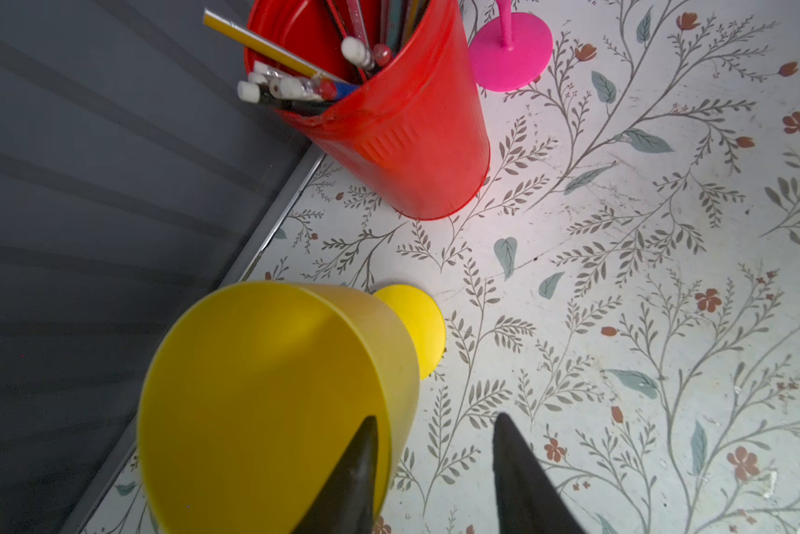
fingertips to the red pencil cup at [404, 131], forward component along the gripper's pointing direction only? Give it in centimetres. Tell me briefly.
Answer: Roughly 10.8 centimeters.
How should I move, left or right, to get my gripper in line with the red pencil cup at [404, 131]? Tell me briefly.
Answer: Left, I think.
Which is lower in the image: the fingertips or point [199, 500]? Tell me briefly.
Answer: Point [199, 500] is lower in the image.
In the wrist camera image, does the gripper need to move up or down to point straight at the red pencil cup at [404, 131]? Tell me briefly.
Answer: Needs to go up.
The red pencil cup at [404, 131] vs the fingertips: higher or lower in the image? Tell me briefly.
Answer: The red pencil cup at [404, 131] is higher in the image.
